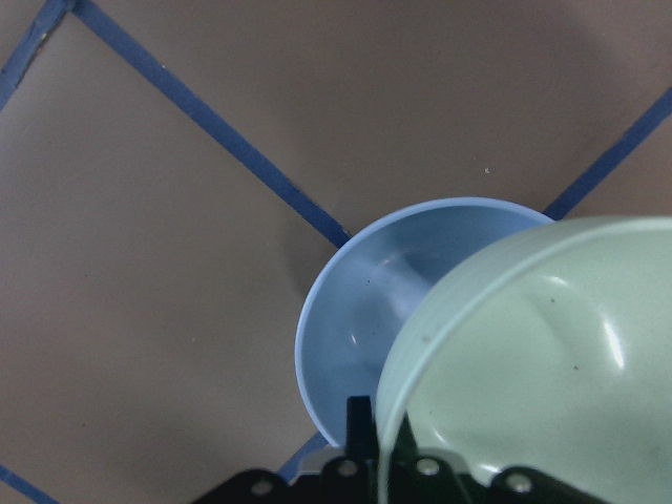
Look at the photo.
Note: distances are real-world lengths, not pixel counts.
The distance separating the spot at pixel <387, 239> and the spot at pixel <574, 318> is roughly 88 millimeters.
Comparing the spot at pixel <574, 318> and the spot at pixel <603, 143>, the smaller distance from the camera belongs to the spot at pixel <574, 318>.
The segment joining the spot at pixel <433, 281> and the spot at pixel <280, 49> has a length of 132 millimeters.
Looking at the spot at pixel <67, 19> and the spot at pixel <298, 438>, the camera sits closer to the spot at pixel <67, 19>.
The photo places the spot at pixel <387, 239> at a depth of 232 millimeters.
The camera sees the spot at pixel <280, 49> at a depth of 224 millimeters.
